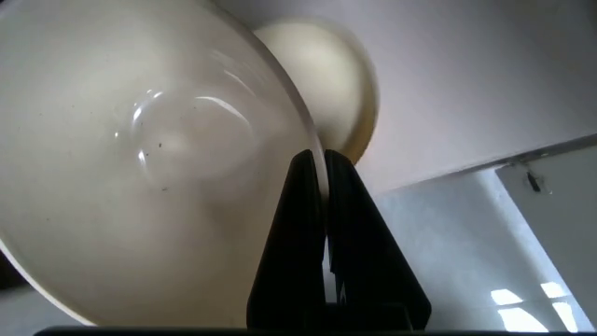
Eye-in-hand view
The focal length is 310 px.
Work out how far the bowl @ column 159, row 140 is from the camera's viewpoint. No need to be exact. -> Somewhere near 0.18 metres.
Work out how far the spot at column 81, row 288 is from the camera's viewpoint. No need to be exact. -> Somewhere near 0.15 metres.
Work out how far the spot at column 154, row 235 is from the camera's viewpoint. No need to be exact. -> Somewhere near 0.18 metres.
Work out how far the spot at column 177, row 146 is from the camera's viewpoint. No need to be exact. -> Somewhere near 0.18 metres.
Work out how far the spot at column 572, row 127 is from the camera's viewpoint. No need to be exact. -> Somewhere near 0.21 metres.
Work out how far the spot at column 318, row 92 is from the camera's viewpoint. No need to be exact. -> Somewhere near 0.27 metres.
